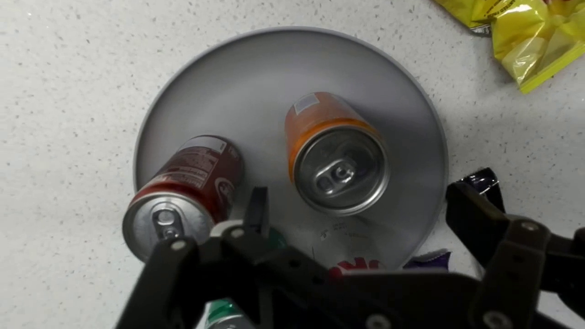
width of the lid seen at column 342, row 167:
5.1cm
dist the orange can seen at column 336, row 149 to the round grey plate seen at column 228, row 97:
12.2cm
